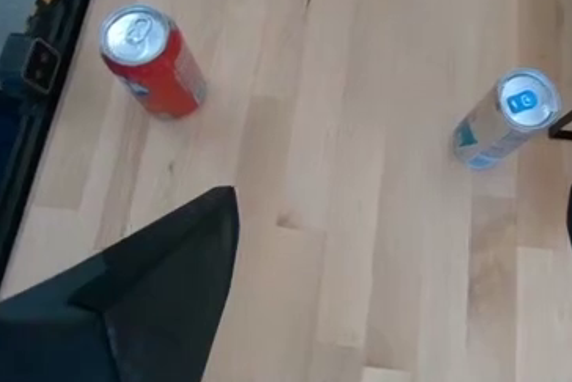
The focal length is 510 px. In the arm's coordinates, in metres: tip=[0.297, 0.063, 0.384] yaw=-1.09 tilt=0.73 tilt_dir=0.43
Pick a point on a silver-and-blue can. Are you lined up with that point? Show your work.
Silver-and-blue can: pixel (506, 118)
Going straight down, the gripper lands at: (344, 303)
Offset right in the image ≈ 0.121 m
Offset up in the image ≈ 0.133 m
Image right, in the arm's axes = (cos(yaw), sin(yaw)) = (cos(-1.09), sin(-1.09)) = (0.462, -0.887)
Image up, in the arm's axes = (-sin(yaw), cos(yaw)) = (0.887, 0.462)
Move = offset right * image right + offset up * image up = 0.121 * (0.462, -0.887) + 0.133 * (0.887, 0.462) = (0.174, -0.046) m
Goal = tip + move = (0.297, 0.063) + (0.174, -0.046) = (0.471, 0.017) m
Distance to move = sqrt(0.174^2 + (-0.046)^2) = 0.180 m
Lined up (within 0.02 m)? 0.180 >= 0.02, so no
